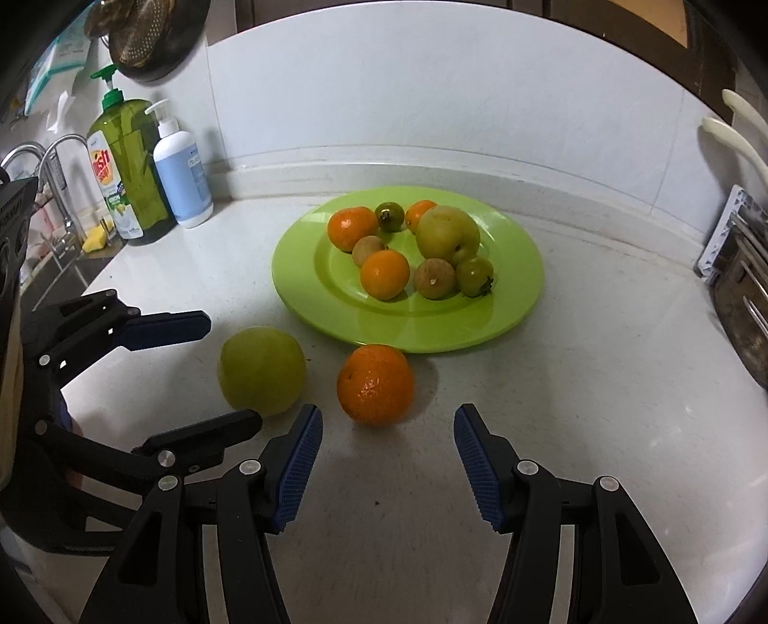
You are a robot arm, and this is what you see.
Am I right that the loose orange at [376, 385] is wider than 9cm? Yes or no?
no
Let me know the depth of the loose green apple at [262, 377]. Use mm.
131mm from the camera.
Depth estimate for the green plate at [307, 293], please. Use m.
0.20m.
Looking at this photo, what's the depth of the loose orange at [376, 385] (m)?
I'd say 0.13m.
